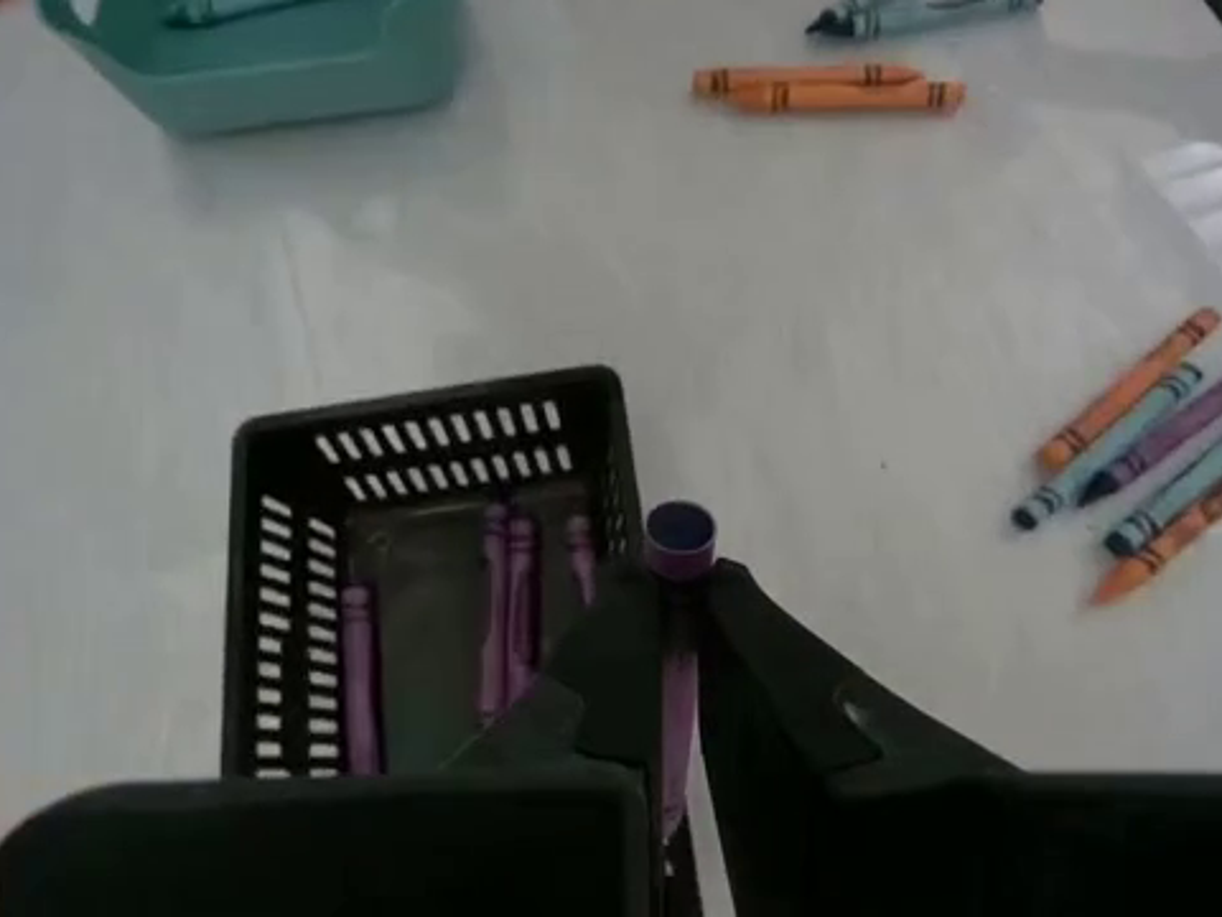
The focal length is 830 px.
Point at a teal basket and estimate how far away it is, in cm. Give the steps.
Location: (332, 59)
Endpoints: (95, 67), (456, 67)
Apparent size = 456 - 95 = 361 px
Actual size ~ 13.6 cm
Distance = focal length * actual size / apparent size = 830 * 13.6 / 361 = 31.3 cm
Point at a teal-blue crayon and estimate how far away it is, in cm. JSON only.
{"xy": [1057, 495], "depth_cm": 26.4}
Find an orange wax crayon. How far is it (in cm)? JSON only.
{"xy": [1164, 357], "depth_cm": 28.1}
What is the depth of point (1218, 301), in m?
0.293
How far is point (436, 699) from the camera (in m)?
0.258
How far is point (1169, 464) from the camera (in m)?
0.268
